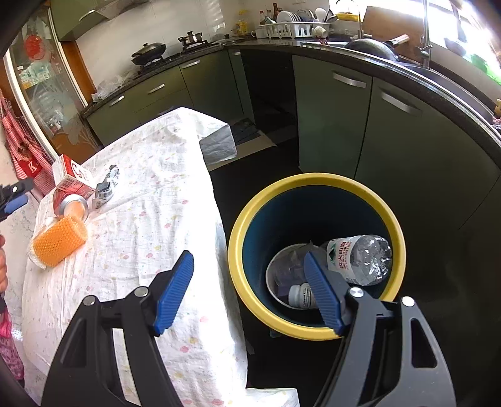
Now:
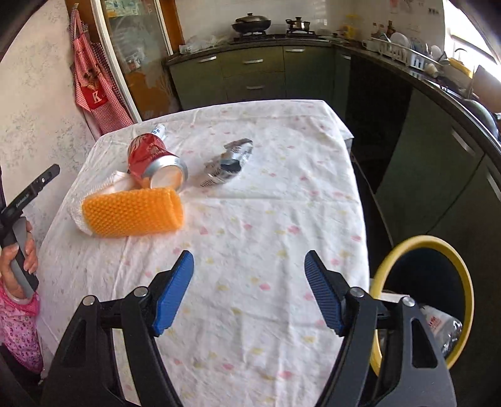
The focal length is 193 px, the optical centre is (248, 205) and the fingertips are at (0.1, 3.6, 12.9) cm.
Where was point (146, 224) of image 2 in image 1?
[68, 245]
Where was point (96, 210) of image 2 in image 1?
[41, 246]
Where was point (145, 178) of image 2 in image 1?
[61, 215]
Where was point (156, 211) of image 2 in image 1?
[69, 232]
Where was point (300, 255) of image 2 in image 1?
[145, 228]
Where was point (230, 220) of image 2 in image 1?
[110, 223]
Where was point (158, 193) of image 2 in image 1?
[65, 219]
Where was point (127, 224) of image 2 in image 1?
[59, 249]
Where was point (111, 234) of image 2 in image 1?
[55, 262]
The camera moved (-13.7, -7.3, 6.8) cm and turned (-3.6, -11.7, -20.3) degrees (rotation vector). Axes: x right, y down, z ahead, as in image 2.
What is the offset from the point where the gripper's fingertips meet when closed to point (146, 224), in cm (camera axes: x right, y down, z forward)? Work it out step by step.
Match in image 1: (68, 245)
Lens distortion: too large to triangulate
Estimated depth ≈ 19.5 cm
Right of the camera ≈ -11.5 cm
Down from the camera ≈ 2.1 cm
From the fingertips = (right, down, depth) - fingertips = (-11.5, 2.1, 19.5) - (0.1, 3.6, 12.9) = (-11.6, -1.5, 6.6) cm
Between the fingers? no
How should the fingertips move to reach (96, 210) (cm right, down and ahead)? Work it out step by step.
Match in image 1: (41, 246)
Lens distortion: too large to triangulate
Estimated depth ≈ 18.5 cm
Right of the camera ≈ -18.9 cm
Down from the camera ≈ 0.7 cm
From the fingertips = (right, down, depth) - fingertips = (-18.9, 0.7, 18.5) - (0.1, 3.6, 12.9) = (-19.0, -2.9, 5.6) cm
Between the fingers? no
